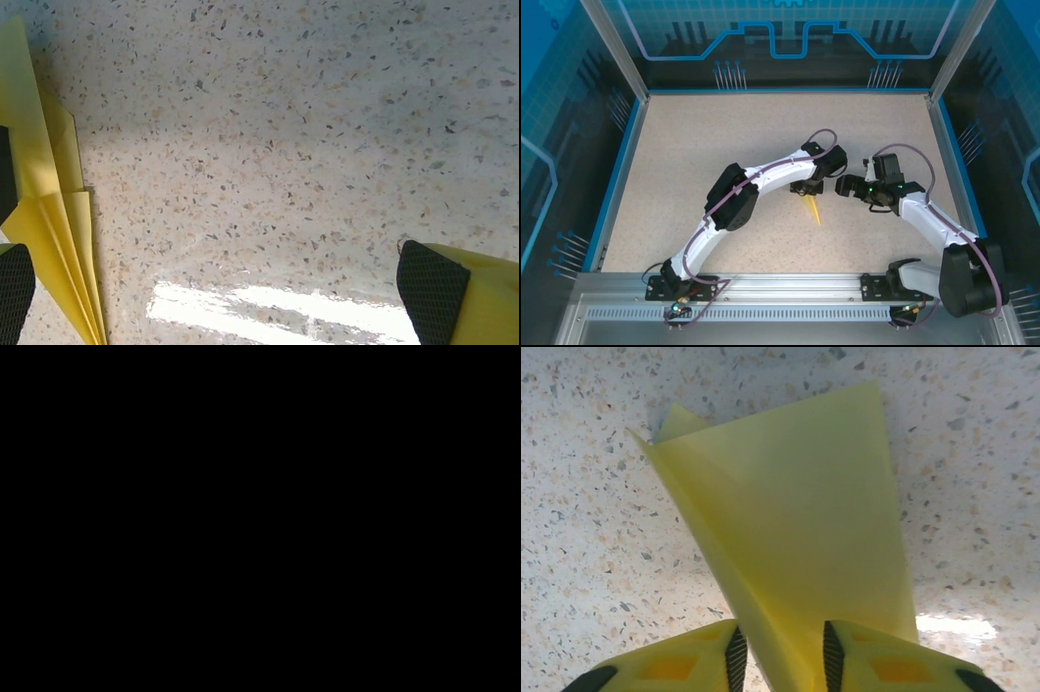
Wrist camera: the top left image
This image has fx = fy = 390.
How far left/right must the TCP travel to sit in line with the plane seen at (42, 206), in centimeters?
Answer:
left: 9.1 cm
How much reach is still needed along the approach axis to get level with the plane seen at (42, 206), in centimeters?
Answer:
9.3 cm
